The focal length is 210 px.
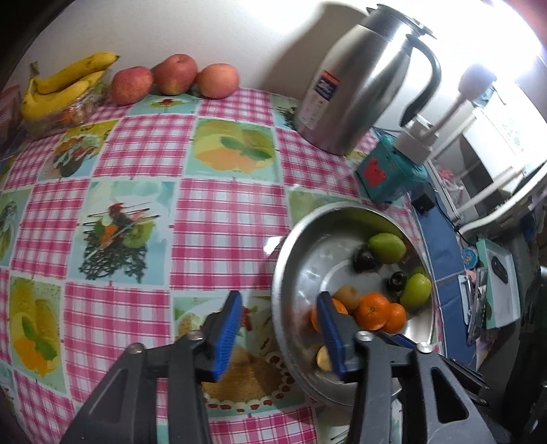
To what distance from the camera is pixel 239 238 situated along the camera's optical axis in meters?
0.21

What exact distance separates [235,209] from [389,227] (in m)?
0.20

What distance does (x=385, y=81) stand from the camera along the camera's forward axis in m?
0.20

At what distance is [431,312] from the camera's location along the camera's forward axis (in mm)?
224

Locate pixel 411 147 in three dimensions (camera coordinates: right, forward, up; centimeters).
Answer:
(18.0, 22.0, 12.6)

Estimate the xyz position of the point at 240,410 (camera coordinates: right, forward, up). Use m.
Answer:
(-0.034, 0.145, -0.157)

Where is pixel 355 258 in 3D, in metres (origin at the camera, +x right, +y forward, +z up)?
(0.096, 0.245, -0.022)

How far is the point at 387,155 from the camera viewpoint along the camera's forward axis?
256 mm

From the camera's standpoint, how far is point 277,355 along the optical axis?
0.18 meters

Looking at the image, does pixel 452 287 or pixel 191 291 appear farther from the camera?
pixel 452 287

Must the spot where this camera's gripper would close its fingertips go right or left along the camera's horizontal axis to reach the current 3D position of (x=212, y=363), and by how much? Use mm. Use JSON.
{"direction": "left", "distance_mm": 24}

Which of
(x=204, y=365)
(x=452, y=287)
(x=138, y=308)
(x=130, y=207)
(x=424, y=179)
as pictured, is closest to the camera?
(x=204, y=365)

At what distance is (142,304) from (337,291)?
195 millimetres

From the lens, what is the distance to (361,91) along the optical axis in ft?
0.73

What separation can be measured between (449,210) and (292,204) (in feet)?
1.74

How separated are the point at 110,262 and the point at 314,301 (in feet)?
0.70

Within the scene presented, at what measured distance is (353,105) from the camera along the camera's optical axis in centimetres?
24.4

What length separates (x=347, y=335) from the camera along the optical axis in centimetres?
8.1

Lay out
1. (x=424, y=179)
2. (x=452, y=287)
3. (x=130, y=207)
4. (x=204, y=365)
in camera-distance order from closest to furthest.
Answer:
1. (x=204, y=365)
2. (x=130, y=207)
3. (x=424, y=179)
4. (x=452, y=287)

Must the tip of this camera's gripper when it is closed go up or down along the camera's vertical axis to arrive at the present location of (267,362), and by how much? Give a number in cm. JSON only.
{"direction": "down", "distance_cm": 8.0}

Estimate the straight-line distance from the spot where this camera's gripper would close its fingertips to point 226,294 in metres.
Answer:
0.08

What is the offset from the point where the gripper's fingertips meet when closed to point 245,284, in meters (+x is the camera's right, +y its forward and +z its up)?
(-0.030, 0.067, -0.008)

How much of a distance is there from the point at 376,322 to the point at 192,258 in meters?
0.20

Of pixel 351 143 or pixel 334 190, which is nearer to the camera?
pixel 334 190

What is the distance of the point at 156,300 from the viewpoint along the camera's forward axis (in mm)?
164

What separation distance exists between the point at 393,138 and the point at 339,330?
29.8cm

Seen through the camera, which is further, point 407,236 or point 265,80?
point 265,80
